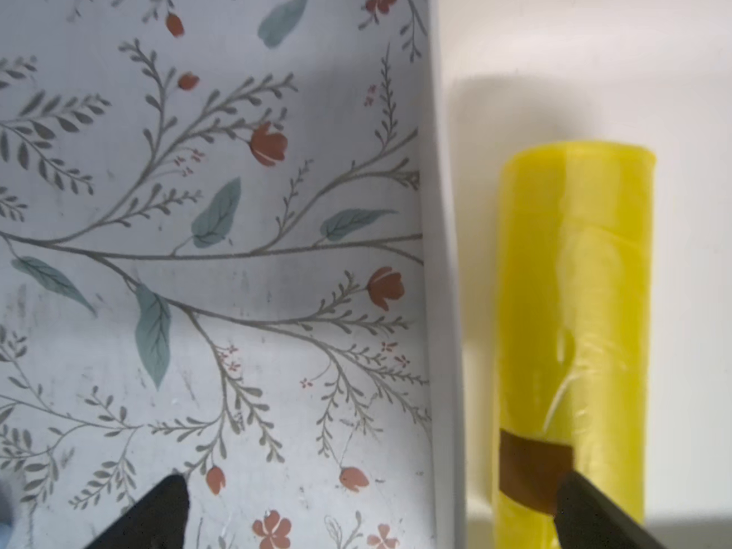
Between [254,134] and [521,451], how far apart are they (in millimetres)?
148

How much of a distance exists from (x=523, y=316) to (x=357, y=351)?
6.8 cm

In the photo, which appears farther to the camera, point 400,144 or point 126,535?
point 400,144

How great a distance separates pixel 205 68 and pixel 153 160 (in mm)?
42

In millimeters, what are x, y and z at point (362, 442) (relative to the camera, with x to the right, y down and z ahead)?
(-1, 65, 154)

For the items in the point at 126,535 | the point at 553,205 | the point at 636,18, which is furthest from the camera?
the point at 636,18

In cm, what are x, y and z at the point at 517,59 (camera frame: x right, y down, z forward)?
(6.0, -8.0, 14.9)

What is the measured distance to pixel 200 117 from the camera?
6.30 inches

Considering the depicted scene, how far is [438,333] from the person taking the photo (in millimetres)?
154

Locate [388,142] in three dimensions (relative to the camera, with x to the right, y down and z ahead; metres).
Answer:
(0.009, -0.052, 0.157)

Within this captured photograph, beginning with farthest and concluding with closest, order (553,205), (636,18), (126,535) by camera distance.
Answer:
(636,18) > (553,205) > (126,535)

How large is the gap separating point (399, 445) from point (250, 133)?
0.14 m

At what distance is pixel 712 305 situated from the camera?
5.75 inches

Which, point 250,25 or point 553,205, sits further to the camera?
point 250,25

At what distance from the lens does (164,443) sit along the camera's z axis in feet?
0.51

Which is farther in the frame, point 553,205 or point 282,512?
point 282,512

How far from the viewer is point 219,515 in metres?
0.15

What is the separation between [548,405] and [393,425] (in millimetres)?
65

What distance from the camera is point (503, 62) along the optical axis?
150 millimetres

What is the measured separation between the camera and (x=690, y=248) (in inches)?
5.77

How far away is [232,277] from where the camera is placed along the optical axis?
0.16 meters

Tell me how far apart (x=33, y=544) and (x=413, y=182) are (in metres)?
0.21

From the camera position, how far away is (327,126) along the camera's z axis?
0.519 feet
